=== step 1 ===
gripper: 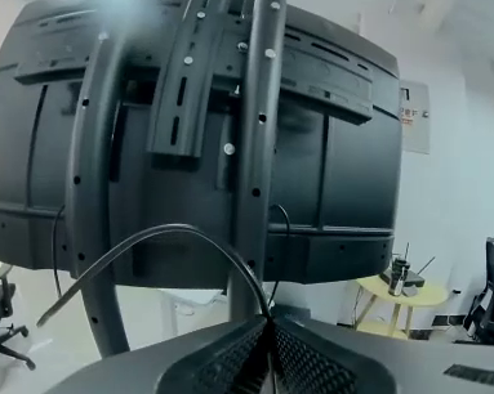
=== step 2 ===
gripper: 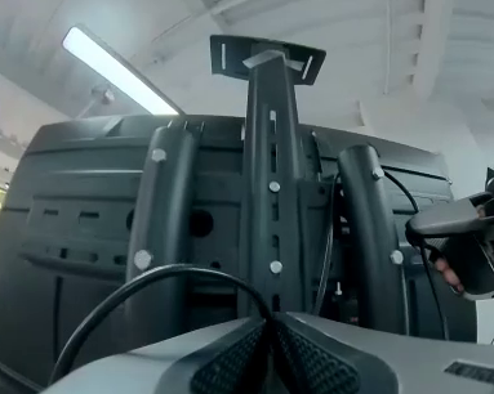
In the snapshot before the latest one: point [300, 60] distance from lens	0.29 m
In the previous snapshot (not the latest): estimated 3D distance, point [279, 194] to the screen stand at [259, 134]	0.17 m
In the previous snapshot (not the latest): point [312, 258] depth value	0.38 m
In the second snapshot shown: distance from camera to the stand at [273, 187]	0.22 m
